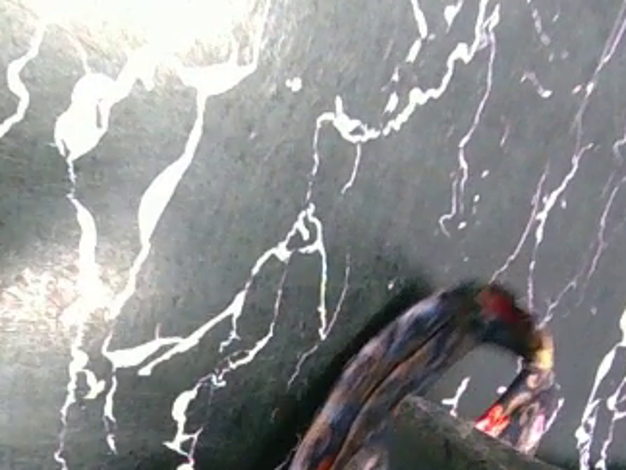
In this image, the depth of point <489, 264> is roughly 28.1 centimeters.
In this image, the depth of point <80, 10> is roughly 19.0 centimeters.
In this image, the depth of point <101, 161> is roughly 20.1 centimeters.
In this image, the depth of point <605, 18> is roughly 27.9 centimeters.
